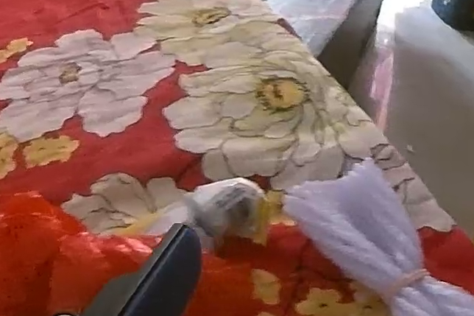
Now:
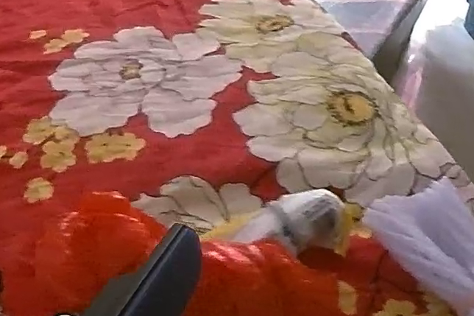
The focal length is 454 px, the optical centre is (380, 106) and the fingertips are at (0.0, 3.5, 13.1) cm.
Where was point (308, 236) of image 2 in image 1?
[222, 226]
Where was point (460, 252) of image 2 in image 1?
[383, 236]
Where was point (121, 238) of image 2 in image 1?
[36, 236]
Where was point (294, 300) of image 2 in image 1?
[205, 291]
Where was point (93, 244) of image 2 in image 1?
[15, 243]
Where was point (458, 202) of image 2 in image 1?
[382, 183]
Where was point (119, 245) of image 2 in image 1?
[36, 243]
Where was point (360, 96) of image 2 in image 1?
[290, 81]
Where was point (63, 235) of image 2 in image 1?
out of view
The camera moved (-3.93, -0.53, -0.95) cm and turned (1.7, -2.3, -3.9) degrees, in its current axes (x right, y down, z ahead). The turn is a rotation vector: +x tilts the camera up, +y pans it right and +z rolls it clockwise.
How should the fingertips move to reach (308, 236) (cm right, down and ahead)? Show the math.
Same point in image 1: (222, 226)
Lens distortion: too large to triangulate
Depth: about 23.0 cm
Right of the camera: about -3.8 cm
Down from the camera: about 6.8 cm
Offset = (right, down, depth) - fingertips = (-3.8, 6.8, 23.0) - (0.0, 3.5, 13.1) = (-3.8, 3.3, 9.9) cm
Between the fingers? no
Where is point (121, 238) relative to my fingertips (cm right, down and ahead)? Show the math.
Same point in image 1: (36, 236)
Lens distortion: too large to triangulate
Depth: about 17.2 cm
Right of the camera: about -11.6 cm
Down from the camera: about 5.9 cm
Offset = (right, down, depth) - fingertips = (-11.6, 5.9, 17.2) - (0.0, 3.5, 13.1) = (-11.6, 2.4, 4.1) cm
Between the fingers? no
